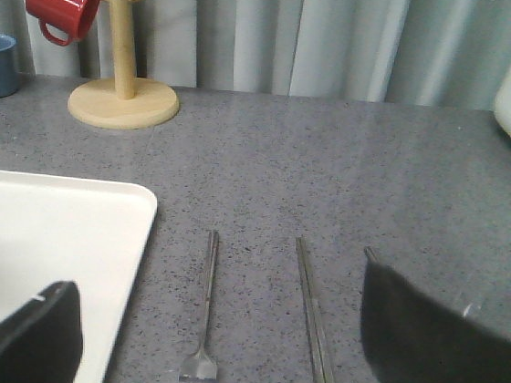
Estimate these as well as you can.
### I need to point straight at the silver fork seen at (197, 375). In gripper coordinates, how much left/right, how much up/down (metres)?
left 0.016 m and down 0.149 m

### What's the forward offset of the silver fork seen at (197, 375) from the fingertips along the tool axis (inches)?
5.4 in

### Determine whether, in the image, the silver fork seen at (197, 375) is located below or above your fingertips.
below

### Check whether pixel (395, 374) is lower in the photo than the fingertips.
yes

